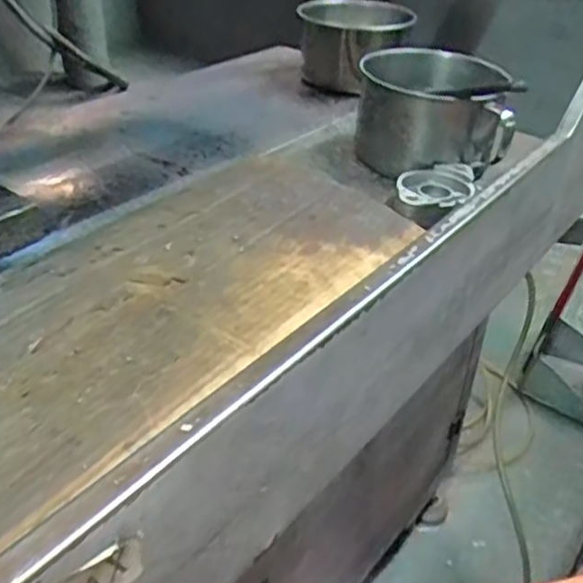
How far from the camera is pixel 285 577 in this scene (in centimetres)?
75.1

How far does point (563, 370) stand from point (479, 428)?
398 millimetres

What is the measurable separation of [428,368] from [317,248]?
6.00 inches

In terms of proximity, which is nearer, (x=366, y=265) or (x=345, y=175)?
(x=366, y=265)

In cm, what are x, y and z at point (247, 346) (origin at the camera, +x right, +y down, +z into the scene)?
(-2.6, 3.2, 39.1)

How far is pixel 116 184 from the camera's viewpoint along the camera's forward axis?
1.999 ft

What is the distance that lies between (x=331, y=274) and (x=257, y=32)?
89.9 centimetres

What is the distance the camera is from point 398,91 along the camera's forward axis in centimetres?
57.3

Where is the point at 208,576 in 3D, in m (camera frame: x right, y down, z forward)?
(-0.046, 0.160, 0.382)

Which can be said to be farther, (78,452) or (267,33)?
(267,33)

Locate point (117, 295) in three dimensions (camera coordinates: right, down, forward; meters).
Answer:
(-0.108, 0.002, 0.421)

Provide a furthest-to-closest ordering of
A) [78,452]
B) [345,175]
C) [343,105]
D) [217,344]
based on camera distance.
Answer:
1. [343,105]
2. [345,175]
3. [217,344]
4. [78,452]

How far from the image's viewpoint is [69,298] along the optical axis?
415 millimetres

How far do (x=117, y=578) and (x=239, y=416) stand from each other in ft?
0.30

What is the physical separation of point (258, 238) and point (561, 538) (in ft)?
3.76

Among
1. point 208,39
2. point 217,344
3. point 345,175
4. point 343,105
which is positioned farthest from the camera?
point 208,39

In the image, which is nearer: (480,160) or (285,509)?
(285,509)

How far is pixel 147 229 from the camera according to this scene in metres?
0.48

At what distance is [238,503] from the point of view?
0.37 m

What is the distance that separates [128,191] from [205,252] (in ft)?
0.56

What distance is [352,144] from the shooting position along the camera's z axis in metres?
0.65

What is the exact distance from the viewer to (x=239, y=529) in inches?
15.25

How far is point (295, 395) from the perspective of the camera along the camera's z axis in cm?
38.3
